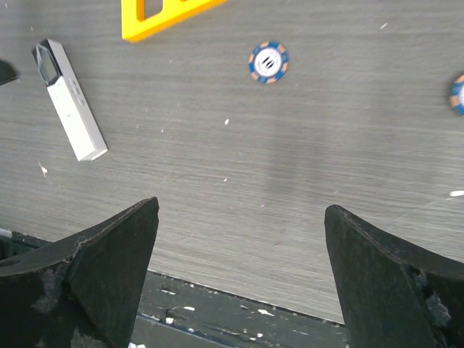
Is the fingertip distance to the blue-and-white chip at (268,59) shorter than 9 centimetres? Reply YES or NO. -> NO
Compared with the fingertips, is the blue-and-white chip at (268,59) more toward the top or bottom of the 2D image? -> top
